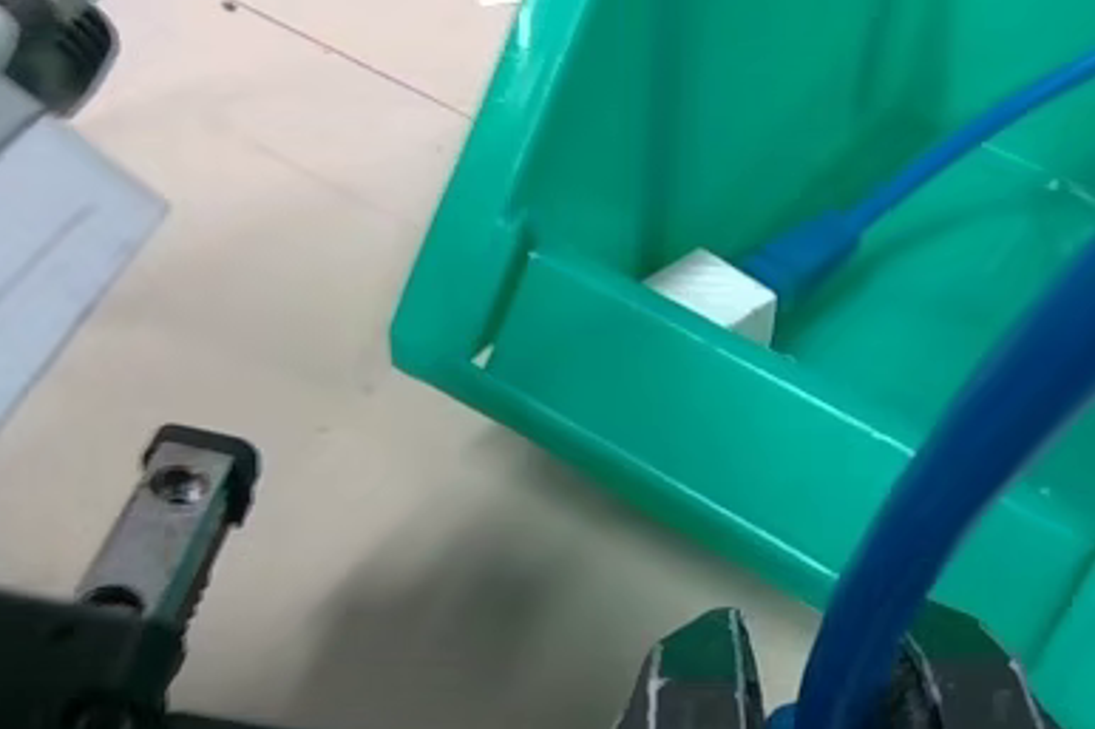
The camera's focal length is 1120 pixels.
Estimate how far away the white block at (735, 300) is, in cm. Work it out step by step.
Physical size ≈ 1.9 cm
Edges: (669, 267), (773, 319)
Size in pixels = sqrt((773 - 669)^2 + (319 - 267)^2) = 116 px
Distance = focal length * physical size / size in pixels = 1120 * 1.9 / 116 = 18.3 cm
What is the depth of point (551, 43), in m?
0.149
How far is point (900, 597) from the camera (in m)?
0.070
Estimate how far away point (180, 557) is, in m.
0.125
